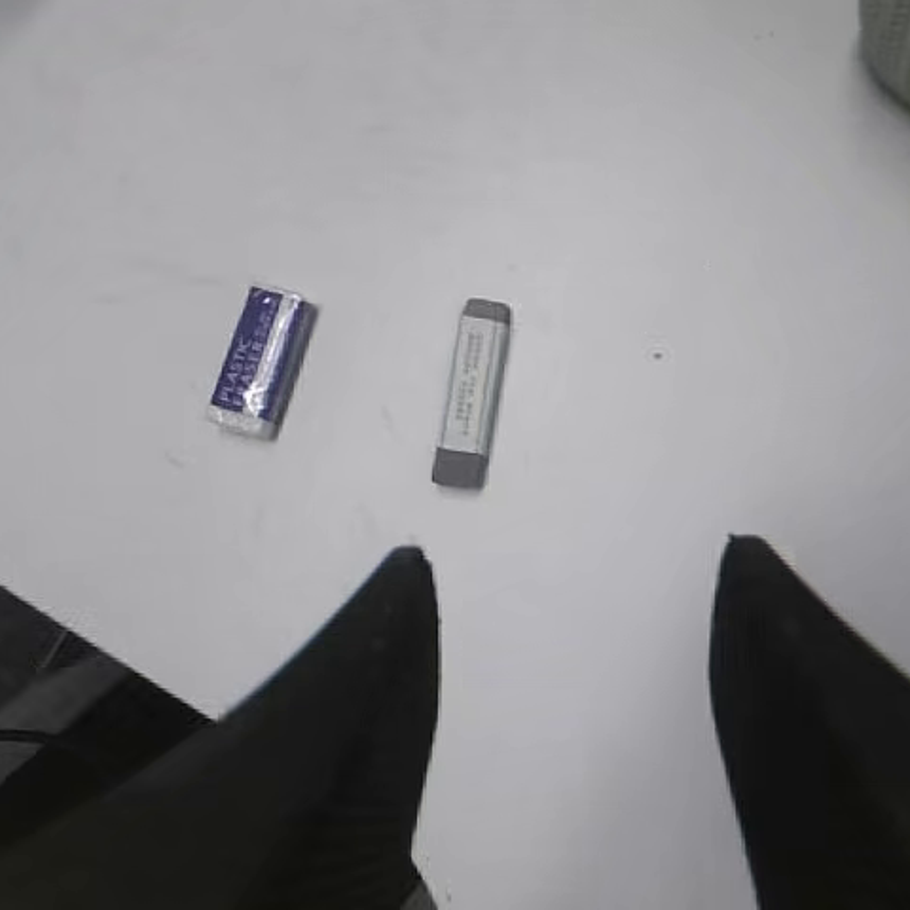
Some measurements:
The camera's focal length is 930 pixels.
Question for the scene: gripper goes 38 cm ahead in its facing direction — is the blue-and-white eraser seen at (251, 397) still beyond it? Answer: no
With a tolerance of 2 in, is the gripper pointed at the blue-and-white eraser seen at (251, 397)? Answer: no
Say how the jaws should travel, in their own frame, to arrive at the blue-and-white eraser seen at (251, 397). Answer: 10.2 cm to the left / 4.4 cm down / 18.0 cm forward
